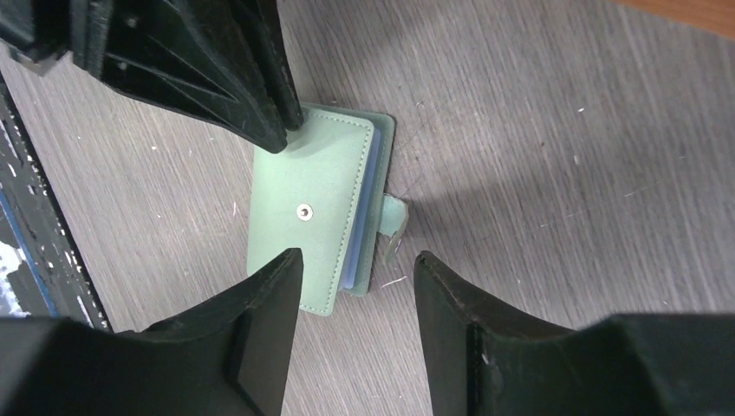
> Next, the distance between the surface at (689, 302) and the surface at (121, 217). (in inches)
14.0in
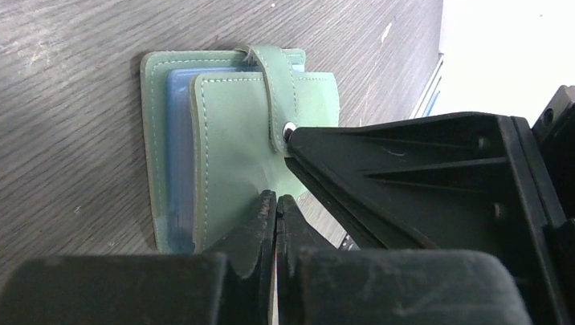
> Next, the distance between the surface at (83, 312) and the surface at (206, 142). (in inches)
3.5in
